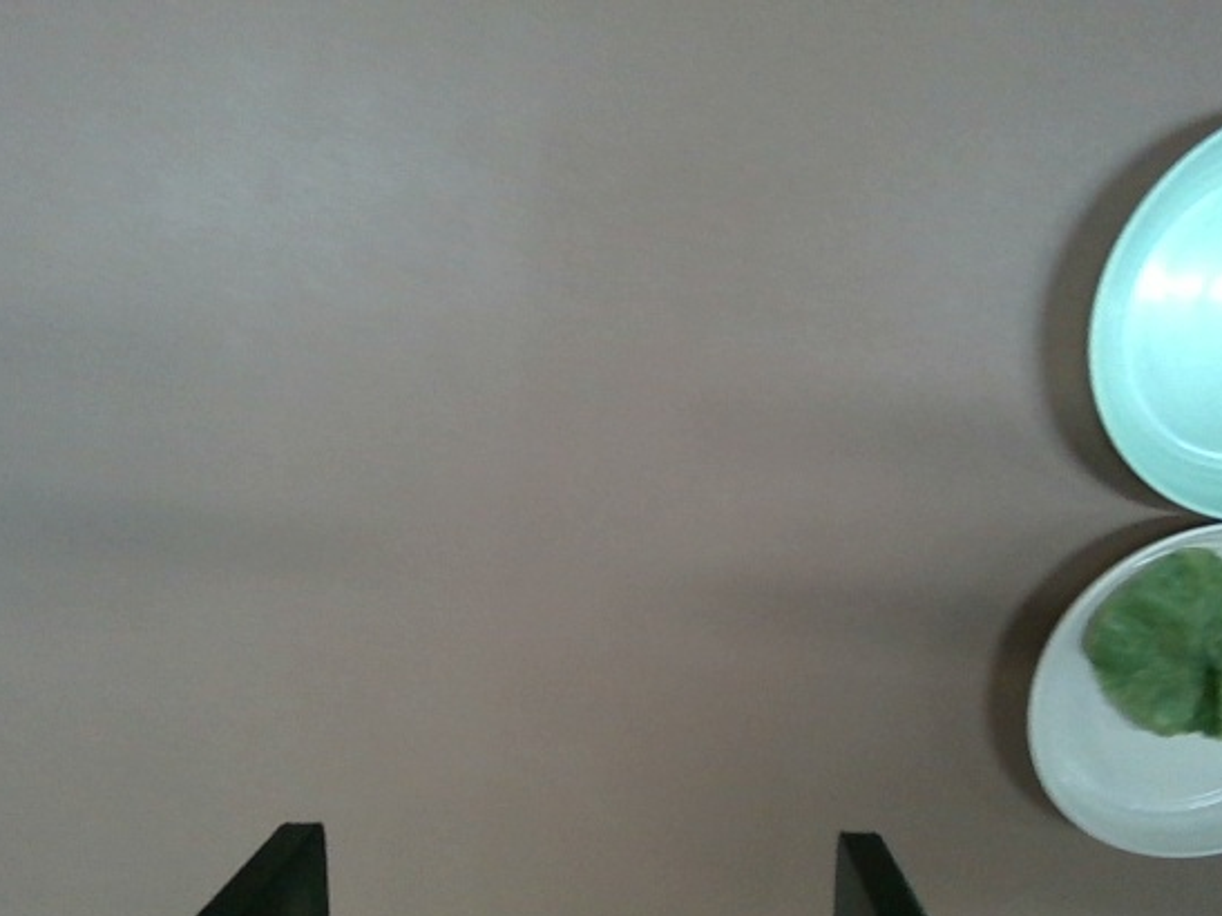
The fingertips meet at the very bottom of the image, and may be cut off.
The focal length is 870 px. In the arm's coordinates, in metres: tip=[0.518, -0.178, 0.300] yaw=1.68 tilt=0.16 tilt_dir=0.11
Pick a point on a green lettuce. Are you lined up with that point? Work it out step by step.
Green lettuce: at (1189, 646)
Where the gripper would land: (616, 521)
Offset right in the picture ≈ 0.308 m
Offset up in the picture ≈ -0.073 m
Picture right, in the arm's axes = (cos(yaw), sin(yaw)) = (cos(1.68), sin(1.68)) = (-0.109, 0.994)
Picture up, in the arm's axes = (-sin(yaw), cos(yaw)) = (-0.994, -0.109)
Move = offset right · picture right + offset up · picture up = 0.308 · (-0.109, 0.994) + (-0.073) · (-0.994, -0.109) = (0.039, 0.314) m
Goal = tip + move = (0.518, -0.178) + (0.039, 0.314) = (0.557, 0.136) m
Distance to move = √(0.039² + 0.314²) = 0.316 m
Lined up (within 0.02 m)? 0.316 ≥ 0.02, so no
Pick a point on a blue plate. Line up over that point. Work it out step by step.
Blue plate: at (1218, 313)
Where the gripper would land: (616, 521)
Offset right in the picture ≈ 0.300 m
Offset up in the picture ≈ 0.101 m
Picture right, in the arm's axes = (cos(yaw), sin(yaw)) = (cos(1.68), sin(1.68)) = (-0.109, 0.994)
Picture up, in the arm's axes = (-sin(yaw), cos(yaw)) = (-0.994, -0.109)
Move = offset right · picture right + offset up · picture up = 0.300 · (-0.109, 0.994) + 0.101 · (-0.994, -0.109) = (-0.133, 0.287) m
Goal = tip + move = (0.518, -0.178) + (-0.133, 0.287) = (0.385, 0.109) m
Distance to move = √((-0.133)² + 0.287²) = 0.316 m
Lined up to begin with (within 0.02 m)? 0.316 ≥ 0.02, so no
